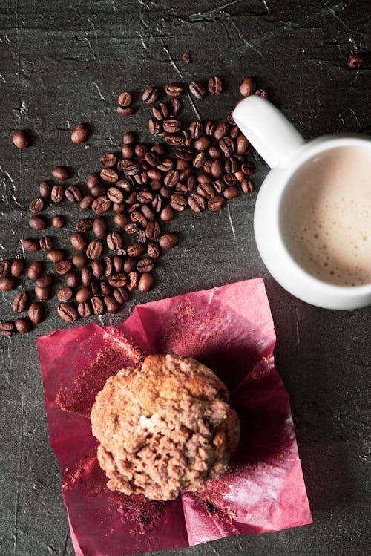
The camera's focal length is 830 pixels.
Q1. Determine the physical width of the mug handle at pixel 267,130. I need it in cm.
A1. around 2.2 centimetres

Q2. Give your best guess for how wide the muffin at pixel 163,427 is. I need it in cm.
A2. around 8.2 centimetres

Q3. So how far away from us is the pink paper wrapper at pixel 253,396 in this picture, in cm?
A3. around 50.5 centimetres

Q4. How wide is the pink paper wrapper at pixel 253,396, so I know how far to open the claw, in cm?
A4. around 15.4 centimetres

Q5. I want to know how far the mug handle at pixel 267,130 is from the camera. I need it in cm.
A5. around 42.6 centimetres

